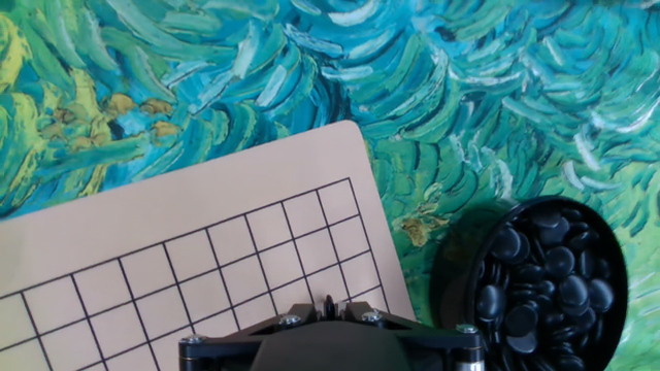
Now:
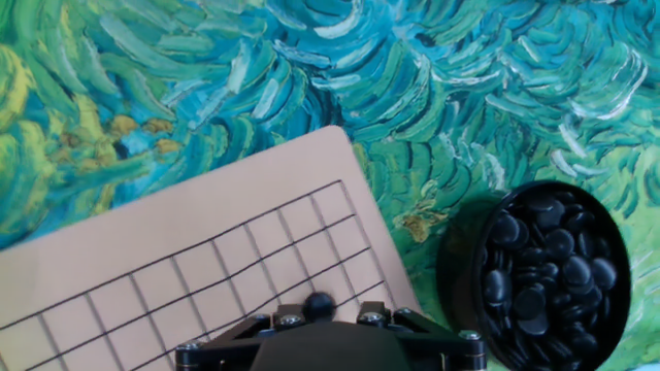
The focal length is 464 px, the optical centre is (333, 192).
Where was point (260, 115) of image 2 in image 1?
[264, 103]
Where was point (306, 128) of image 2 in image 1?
[312, 120]
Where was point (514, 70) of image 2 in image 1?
[535, 73]
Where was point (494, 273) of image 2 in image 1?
[489, 288]
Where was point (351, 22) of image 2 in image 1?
[368, 9]
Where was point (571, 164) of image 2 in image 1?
[580, 177]
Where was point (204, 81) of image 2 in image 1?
[209, 64]
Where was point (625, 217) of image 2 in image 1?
[631, 235]
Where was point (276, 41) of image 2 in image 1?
[288, 25]
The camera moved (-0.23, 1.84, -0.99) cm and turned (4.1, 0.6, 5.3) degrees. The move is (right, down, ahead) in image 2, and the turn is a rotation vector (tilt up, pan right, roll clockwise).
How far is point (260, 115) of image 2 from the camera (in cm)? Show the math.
Match in image 1: (264, 103)
Lens distortion: small
Corrected for the turn = (264, 103) rotated by (-4.1, -0.6, -5.3) degrees = (253, 144)
Shift in y = 144 - 115 = 29 px
Pixels from centre = 144 - 192 = -48 px
Depth = (focal length × move down - pixels from centre × move ahead) / shift = (464 × 1.84 - (-48) × (-0.99)) / 29 = (853.76 - 47.52) / 29 = 806.24 / 29 = 27.8 cm
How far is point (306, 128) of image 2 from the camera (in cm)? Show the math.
Match in image 1: (312, 120)
Lens distortion: small
Corrected for the turn = (312, 120) rotated by (-4.1, -0.6, -5.3) degrees = (302, 156)
Shift in y = 156 - 128 = 28 px
Pixels from centre = 156 - 192 = -36 px
Depth = (focal length × move down - pixels from centre × move ahead) / shift = (464 × 1.84 - (-36) × (-0.99)) / 28 = (853.76 - 35.64) / 28 = 818.12 / 28 = 29.2 cm
